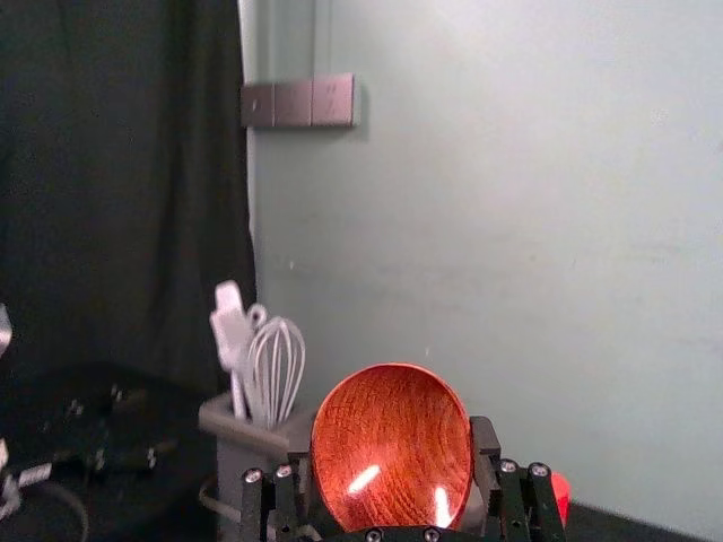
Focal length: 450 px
In the depth comparison of pixel column 97, row 512 and pixel column 571, row 138, the closer one is pixel column 97, row 512.
Pixel column 347, row 110 is at a depth of eight hundred thirty-five millimetres.
Between pixel column 121, row 28 and pixel column 23, row 414, the one that lies farther from the camera is pixel column 121, row 28.
